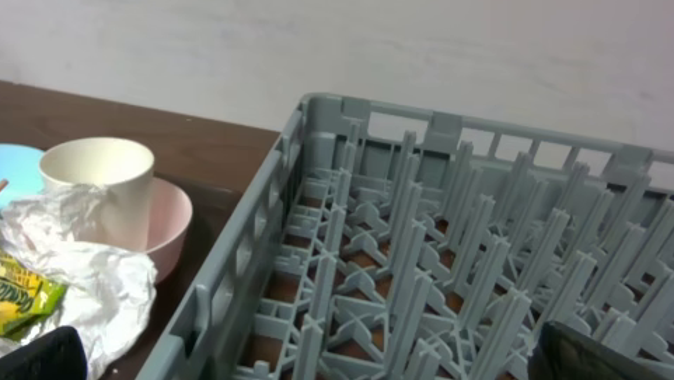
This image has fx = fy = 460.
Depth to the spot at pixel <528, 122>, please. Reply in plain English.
The distance from the camera to the spot at pixel <528, 122> is 57.0 cm.

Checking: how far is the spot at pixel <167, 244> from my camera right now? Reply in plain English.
The camera's distance to the spot at pixel <167, 244> comes out to 30.7 cm.

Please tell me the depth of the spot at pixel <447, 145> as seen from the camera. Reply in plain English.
Measured from the camera, the spot at pixel <447, 145> is 48.1 cm away.

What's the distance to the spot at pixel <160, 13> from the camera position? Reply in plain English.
From the viewpoint of this photo, the spot at pixel <160, 13> is 57.5 cm away.

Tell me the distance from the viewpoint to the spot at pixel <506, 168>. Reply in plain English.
The range from the camera to the spot at pixel <506, 168> is 48.6 cm.

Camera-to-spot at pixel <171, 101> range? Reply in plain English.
In camera coordinates, the spot at pixel <171, 101> has a depth of 62.9 cm.

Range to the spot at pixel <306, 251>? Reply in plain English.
The range from the camera to the spot at pixel <306, 251> is 38.7 cm.

